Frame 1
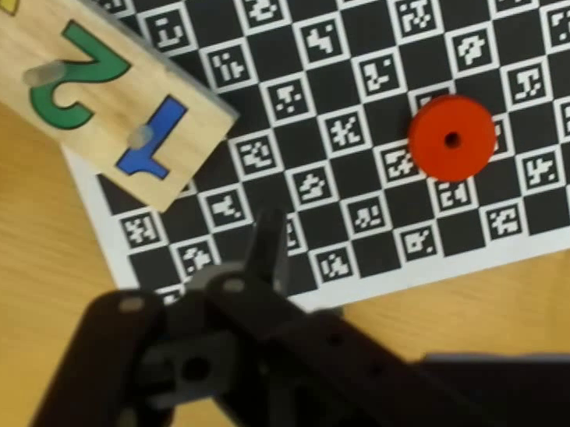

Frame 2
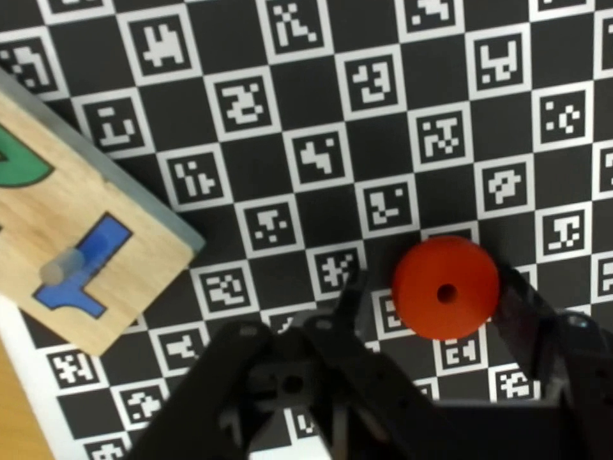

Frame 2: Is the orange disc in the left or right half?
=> right
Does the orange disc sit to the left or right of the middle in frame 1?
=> right
